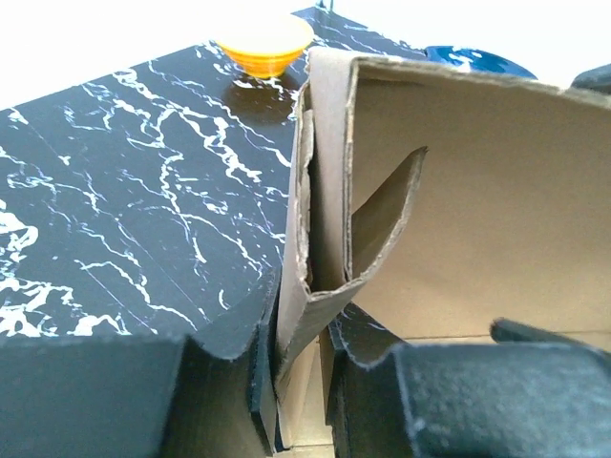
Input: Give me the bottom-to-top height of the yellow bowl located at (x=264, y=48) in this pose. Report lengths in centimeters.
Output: ~5 cm
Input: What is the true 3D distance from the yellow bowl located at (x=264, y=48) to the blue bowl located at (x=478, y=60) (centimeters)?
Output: ~27 cm
